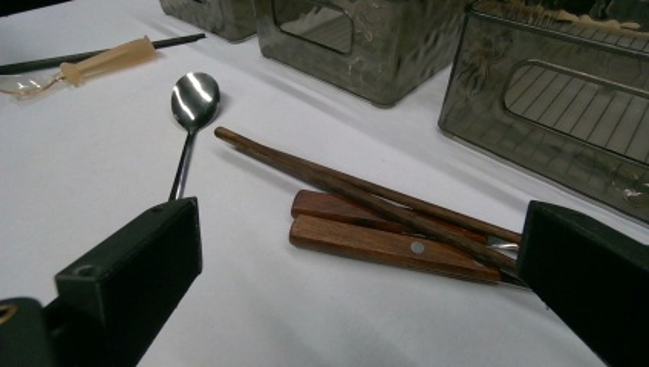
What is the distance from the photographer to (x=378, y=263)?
0.159 metres

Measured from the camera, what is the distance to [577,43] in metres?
0.145

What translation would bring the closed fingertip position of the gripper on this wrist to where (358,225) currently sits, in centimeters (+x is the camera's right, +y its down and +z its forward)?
(0.9, 1.5, 5.6)

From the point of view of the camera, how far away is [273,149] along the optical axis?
20.6 centimetres

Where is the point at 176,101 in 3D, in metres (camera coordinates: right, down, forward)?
(-0.108, -0.060, 0.242)

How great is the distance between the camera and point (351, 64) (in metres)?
0.241

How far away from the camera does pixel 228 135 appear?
214mm

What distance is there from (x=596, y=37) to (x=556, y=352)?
0.333 meters

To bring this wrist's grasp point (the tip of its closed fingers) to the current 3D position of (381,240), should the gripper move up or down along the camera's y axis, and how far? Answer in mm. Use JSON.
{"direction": "down", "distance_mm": 21}

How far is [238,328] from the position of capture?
14.0 cm

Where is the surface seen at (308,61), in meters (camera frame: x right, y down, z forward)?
(-0.013, -0.099, 0.271)

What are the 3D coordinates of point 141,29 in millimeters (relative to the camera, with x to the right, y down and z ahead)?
(-208, -175, 376)

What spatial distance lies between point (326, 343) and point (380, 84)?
171 millimetres

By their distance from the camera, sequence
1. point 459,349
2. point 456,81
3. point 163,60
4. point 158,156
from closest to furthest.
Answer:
point 459,349, point 456,81, point 158,156, point 163,60

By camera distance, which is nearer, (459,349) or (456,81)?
(459,349)

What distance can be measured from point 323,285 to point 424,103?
6.39 inches

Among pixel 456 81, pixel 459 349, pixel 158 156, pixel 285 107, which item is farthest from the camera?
pixel 285 107

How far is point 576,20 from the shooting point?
0.342 m

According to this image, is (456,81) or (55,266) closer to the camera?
(55,266)

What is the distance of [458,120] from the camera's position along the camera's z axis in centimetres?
20.8

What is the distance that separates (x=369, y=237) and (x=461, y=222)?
4.5 cm

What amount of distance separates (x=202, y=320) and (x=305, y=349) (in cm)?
4.7

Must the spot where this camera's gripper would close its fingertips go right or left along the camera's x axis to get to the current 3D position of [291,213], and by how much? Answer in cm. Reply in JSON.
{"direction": "left", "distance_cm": 2.6}

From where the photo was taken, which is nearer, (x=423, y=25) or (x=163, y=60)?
(x=423, y=25)

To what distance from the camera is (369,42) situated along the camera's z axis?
219 mm

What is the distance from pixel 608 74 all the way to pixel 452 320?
127mm

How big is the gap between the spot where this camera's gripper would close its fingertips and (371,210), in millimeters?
59
